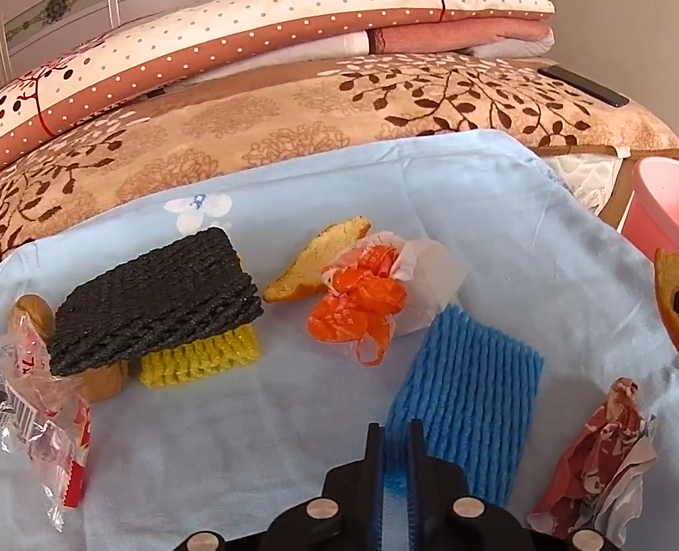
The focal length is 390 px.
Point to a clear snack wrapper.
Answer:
(46, 423)

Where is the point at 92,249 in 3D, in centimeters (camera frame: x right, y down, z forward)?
(-17.4, -2.5, 23.3)

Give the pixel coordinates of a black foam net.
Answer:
(158,303)

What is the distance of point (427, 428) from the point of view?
0.13 meters

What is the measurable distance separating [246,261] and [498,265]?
0.15 m

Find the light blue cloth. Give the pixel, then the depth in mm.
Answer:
(204, 485), 129 mm

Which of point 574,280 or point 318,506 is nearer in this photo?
point 318,506

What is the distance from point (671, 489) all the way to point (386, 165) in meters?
0.27

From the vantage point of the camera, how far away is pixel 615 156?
0.42 metres

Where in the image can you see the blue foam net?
[466,397]

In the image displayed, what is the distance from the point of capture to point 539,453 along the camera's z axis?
0.420ft

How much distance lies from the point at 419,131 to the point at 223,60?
312 mm

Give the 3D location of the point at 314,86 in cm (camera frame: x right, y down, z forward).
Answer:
(-3.5, -22.5, 42.0)

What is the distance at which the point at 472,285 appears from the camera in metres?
0.20

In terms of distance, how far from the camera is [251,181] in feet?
0.89

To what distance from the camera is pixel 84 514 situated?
0.12 metres

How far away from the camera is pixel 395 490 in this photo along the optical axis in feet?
0.40

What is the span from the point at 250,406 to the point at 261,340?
0.04 metres

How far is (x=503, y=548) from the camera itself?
0.05m

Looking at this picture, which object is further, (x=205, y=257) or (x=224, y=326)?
(x=205, y=257)

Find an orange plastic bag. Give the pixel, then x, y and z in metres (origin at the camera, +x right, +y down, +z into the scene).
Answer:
(356, 303), at (0.007, 0.011, 0.154)

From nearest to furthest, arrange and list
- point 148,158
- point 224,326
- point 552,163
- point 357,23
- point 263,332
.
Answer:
1. point 224,326
2. point 263,332
3. point 148,158
4. point 552,163
5. point 357,23
